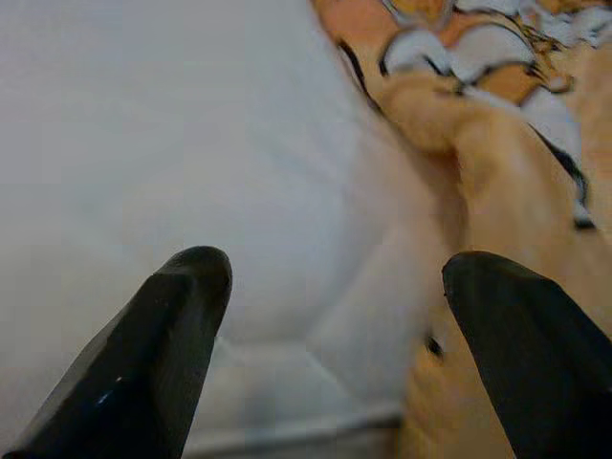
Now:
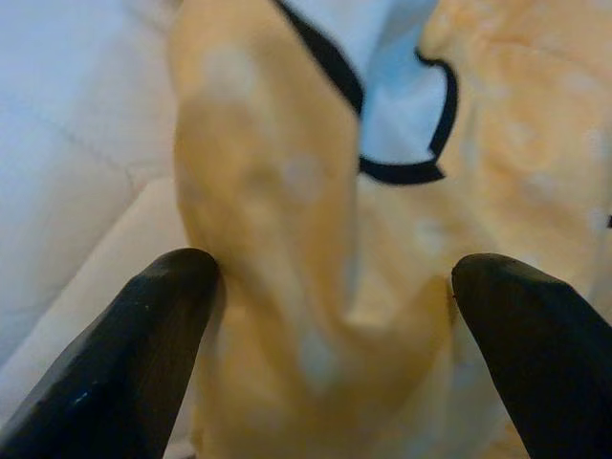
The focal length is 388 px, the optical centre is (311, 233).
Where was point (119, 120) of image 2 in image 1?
[361, 186]
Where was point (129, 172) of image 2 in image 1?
[373, 218]
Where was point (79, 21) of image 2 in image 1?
[325, 127]
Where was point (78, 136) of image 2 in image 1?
[341, 194]
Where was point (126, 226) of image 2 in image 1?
[377, 248]
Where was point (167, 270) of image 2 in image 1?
on the gripper
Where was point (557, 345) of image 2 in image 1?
on the gripper
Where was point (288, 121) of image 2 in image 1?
[519, 193]
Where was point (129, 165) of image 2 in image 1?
[372, 214]
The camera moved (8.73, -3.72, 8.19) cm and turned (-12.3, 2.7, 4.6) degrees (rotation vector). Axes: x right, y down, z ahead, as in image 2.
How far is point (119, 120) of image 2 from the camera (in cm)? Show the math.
Same point in image 1: (361, 186)
Lens distortion: small
Without the rotation = (361, 186) rotated by (12.3, -2.7, -4.6) degrees = (337, 95)
Disparity in x = 337 − 119 = 218 px
Pixels from centre = 337 − 311 = 26 px
Depth = (focal length × move right − pixels from centre × move ahead) ÷ disparity = (388 × 8.73 − 26 × 8.19) ÷ 218 = (3387.24 − 212.94) ÷ 218 = 3174.3 ÷ 218 = 14.6 cm
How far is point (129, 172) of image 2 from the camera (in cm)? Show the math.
Same point in image 1: (373, 218)
Lens distortion: small
Without the rotation = (373, 218) rotated by (12.3, -2.7, -4.6) degrees = (351, 129)
Disparity in x = 351 − 129 = 222 px
Pixels from centre = 351 − 311 = 40 px
Depth = (focal length × move right − pixels from centre × move ahead) ÷ disparity = (388 × 8.73 − 40 × 8.19) ÷ 222 = (3387.24 − 327.6) ÷ 222 = 3059.64 ÷ 222 = 13.8 cm
